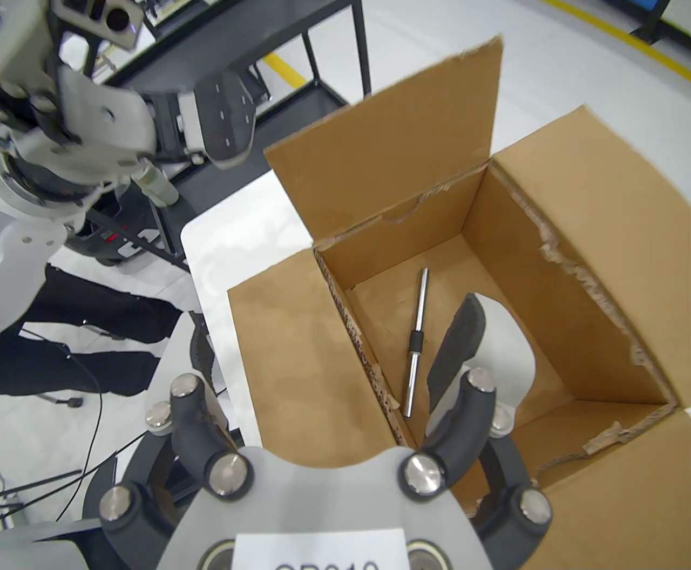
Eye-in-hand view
camera depth of the spot at pixel 449,312 (cm)	39.7
camera depth of the box @ 388,161 (cm)	25.9
camera depth of the spot at pixel 234,252 (cm)	53.0
camera depth of the spot at pixel 247,353 (cm)	30.0
camera depth of the lone metal rod @ 415,339 (cm)	38.2
camera depth of the spot at pixel 514,75 (cm)	121.5
closer to camera (the spot at pixel 252,368 vs the spot at pixel 410,463)	spot at pixel 410,463
